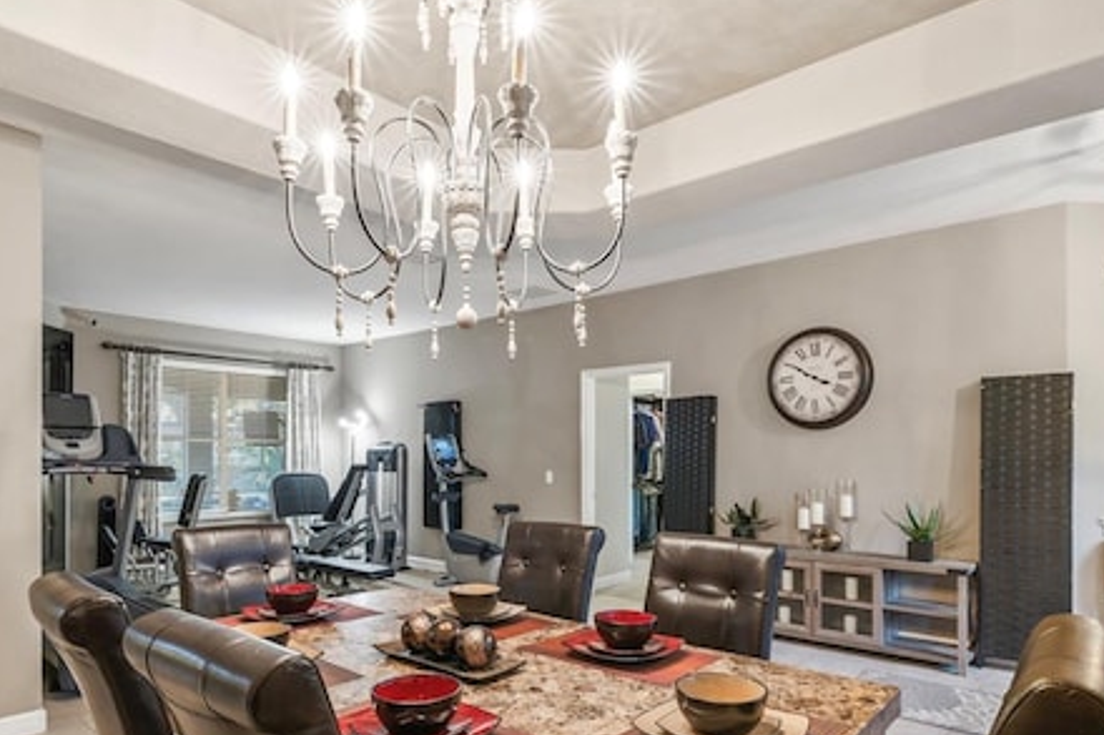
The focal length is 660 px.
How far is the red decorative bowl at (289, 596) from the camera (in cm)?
208.6
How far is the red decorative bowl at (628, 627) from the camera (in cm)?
170.2
